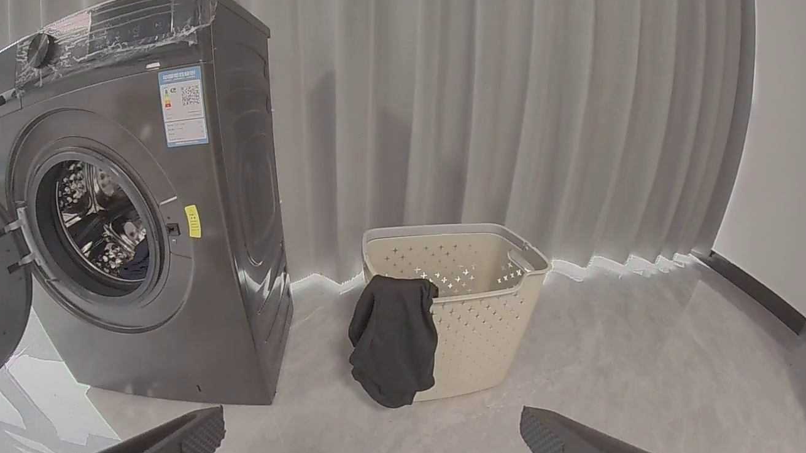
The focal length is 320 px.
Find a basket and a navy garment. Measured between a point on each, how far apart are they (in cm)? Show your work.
Basket: at (488, 275), depth: about 83.9 cm
Navy garment: at (393, 334), depth: about 54.9 cm
Offset in the image plane: about 29.8 cm
Depth offset = 83.9 - 54.9 = 29.0 cm
Straight-line distance = sqrt(offset in the image plane^2 + depth offset^2) = sqrt(29.8^2 + 29.0^2) = 41.6 cm
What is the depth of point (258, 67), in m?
0.613
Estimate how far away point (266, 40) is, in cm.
65.2
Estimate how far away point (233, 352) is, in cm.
60.0
